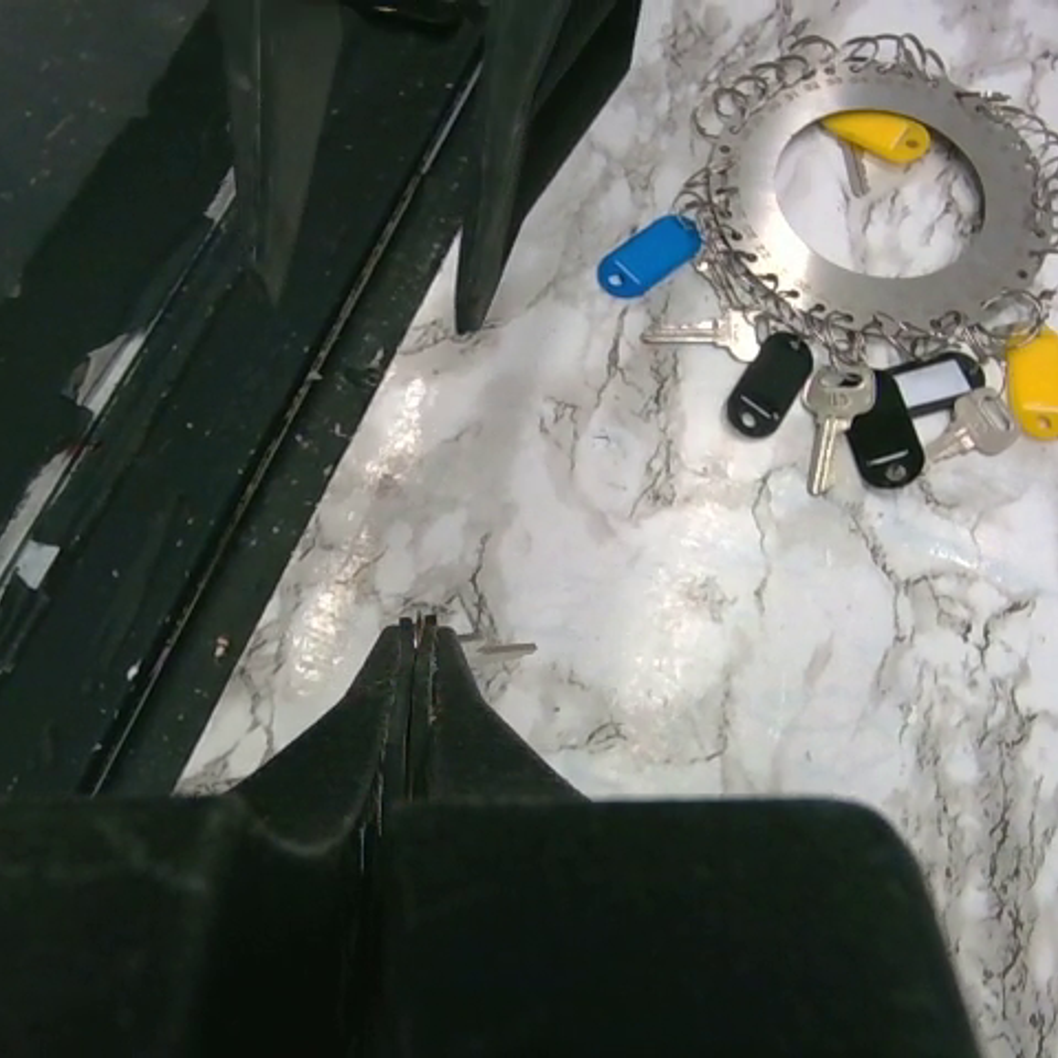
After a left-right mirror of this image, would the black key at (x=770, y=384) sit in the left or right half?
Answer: left
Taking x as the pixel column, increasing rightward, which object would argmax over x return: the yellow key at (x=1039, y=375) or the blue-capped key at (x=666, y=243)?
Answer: the yellow key
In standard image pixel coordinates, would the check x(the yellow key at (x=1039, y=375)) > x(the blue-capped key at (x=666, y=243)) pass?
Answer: yes
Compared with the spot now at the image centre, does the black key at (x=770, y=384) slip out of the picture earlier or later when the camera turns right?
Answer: later
